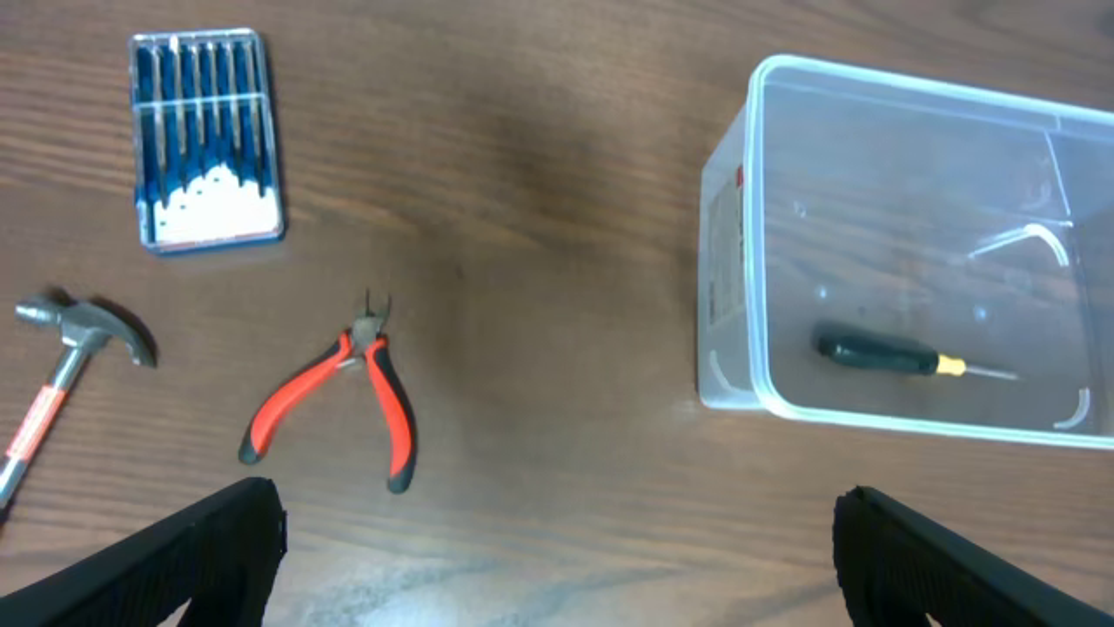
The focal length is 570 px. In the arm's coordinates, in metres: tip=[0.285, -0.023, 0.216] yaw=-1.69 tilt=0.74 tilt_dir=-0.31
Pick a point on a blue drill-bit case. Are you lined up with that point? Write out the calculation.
Blue drill-bit case: at (206, 141)
Spot straight below the gripper: (489, 482)
Gap right in the picture ≈ -0.170 m
Gap up in the picture ≈ 0.187 m
Picture right, in the arm's axes = (cos(yaw), sin(yaw)) = (cos(-1.69), sin(-1.69)) = (-0.119, -0.993)
Picture up, in the arm's axes = (-sin(yaw), cos(yaw)) = (0.993, -0.119)
Move = gap right × picture right + gap up × picture up = -0.170 × (-0.119, -0.993) + 0.187 × (0.993, -0.119) = (0.206, 0.147) m
Goal = tip + move = (0.285, -0.023) + (0.206, 0.147) = (0.491, 0.124) m
Length of the move = √(0.206² + 0.147²) = 0.253 m
Lined up (within 0.02 m)? 0.253 ≥ 0.02, so no
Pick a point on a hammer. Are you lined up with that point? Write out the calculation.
Hammer: at (72, 364)
Spot straight below the gripper: (489, 482)
Gap right in the picture ≈ -0.215 m
Gap up in the picture ≈ 0.056 m
Picture right, in the arm's axes = (cos(yaw), sin(yaw)) = (cos(-1.69), sin(-1.69)) = (-0.119, -0.993)
Picture up, in the arm's axes = (-sin(yaw), cos(yaw)) = (0.993, -0.119)
Move = gap right × picture right + gap up × picture up = -0.215 × (-0.119, -0.993) + 0.056 × (0.993, -0.119) = (0.081, 0.207) m
Goal = tip + move = (0.285, -0.023) + (0.081, 0.207) = (0.366, 0.184) m
Length of the move = √(0.081² + 0.207²) = 0.222 m
Lined up (within 0.02 m)? 0.222 ≥ 0.02, so no
